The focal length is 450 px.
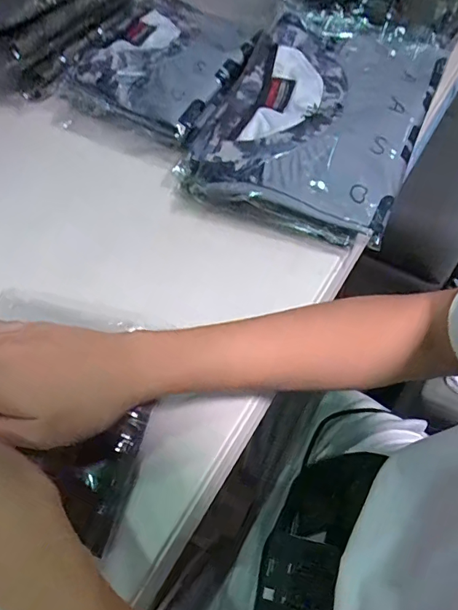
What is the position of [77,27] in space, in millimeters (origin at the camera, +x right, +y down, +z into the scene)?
(-175, -313, 639)

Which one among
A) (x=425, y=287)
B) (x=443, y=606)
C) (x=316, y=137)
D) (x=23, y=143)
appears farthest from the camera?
(x=425, y=287)

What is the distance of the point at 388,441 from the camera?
53.7 cm

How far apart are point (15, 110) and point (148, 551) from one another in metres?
0.557

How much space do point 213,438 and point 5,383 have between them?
174 millimetres

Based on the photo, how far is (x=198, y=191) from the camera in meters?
0.514

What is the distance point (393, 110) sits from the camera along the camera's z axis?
0.508 metres

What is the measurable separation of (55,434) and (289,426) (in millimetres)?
340

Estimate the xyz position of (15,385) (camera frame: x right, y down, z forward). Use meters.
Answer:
(-0.143, 0.058, 0.314)

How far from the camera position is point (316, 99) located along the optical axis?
1.714 ft

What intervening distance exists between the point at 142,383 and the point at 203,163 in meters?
0.266

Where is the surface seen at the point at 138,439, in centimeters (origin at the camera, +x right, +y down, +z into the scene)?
(-7.7, 11.8, 38.0)

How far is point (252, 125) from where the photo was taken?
0.521 meters

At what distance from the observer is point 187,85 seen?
58.3 centimetres

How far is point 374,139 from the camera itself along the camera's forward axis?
48.5 centimetres

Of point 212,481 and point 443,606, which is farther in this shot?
point 212,481

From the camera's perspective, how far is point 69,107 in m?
0.624

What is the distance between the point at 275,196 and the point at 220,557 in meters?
0.416

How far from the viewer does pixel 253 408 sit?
0.408m

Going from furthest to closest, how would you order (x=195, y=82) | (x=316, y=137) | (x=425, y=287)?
(x=425, y=287), (x=195, y=82), (x=316, y=137)

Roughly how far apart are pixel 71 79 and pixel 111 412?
45.3cm

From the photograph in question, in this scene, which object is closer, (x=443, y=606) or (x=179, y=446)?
(x=443, y=606)
